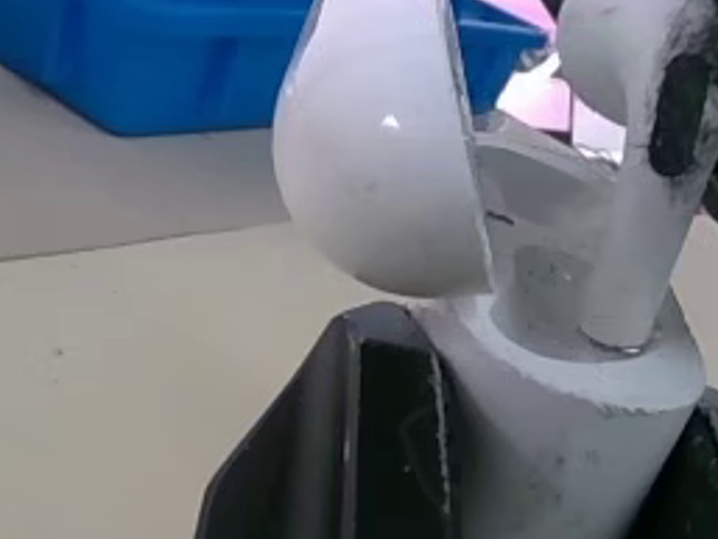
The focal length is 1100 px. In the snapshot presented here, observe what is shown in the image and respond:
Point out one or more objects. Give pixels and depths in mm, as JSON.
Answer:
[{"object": "white earbud case", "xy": [548, 478], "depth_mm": 71}]

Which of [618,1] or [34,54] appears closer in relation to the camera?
[618,1]

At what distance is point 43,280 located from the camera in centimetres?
32.1

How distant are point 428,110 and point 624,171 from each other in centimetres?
1.4

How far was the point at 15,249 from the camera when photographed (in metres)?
0.33

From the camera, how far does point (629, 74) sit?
0.226 ft

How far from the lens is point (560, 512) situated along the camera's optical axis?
0.07 meters

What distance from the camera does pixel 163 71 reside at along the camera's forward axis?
43.0 centimetres

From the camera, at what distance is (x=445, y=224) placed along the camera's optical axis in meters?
0.07

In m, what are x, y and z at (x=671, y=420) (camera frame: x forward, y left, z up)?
(0.070, -0.020, -0.010)

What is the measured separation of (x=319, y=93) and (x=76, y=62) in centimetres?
37.0

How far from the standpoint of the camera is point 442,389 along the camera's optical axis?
0.231 ft

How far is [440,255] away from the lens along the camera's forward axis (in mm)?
71

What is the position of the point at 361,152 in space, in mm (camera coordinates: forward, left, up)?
(67, 0, 7)

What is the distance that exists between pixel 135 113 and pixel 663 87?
0.38 metres

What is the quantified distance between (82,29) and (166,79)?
1.46 inches
